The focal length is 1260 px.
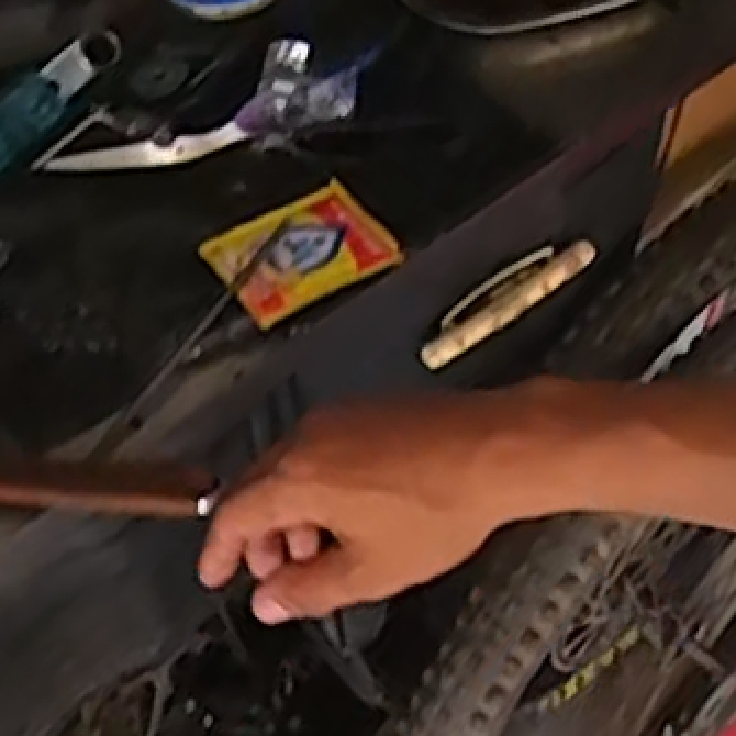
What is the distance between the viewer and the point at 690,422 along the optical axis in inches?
18.67

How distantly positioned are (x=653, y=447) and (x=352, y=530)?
12.4 centimetres

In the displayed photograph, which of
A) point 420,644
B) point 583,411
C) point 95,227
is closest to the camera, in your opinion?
point 583,411

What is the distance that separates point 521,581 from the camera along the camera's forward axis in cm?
82.8

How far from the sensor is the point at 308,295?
0.664 meters

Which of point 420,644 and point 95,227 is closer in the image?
point 95,227

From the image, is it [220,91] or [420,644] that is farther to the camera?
[420,644]

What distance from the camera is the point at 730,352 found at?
0.858m

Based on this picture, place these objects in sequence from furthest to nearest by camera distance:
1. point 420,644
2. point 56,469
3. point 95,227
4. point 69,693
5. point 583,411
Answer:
point 420,644 > point 69,693 > point 95,227 > point 56,469 > point 583,411

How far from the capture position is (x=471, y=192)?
2.366 ft

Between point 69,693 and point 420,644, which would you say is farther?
point 420,644

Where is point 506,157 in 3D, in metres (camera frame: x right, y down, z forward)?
(0.081, -0.124, 0.731)

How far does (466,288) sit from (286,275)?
158 mm

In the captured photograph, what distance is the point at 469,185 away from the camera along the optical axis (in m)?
0.720

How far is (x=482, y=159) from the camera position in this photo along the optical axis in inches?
28.52

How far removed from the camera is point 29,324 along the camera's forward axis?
27.16 inches

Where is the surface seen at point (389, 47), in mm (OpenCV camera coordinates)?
(14, -198, 762)

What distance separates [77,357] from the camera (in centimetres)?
67.4

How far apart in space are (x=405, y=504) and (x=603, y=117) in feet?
1.371

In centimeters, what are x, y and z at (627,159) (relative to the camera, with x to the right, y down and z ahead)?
(18.2, -14.7, 87.1)

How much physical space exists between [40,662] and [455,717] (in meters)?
0.266

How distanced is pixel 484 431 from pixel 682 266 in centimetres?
44.7

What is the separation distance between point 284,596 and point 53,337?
226mm
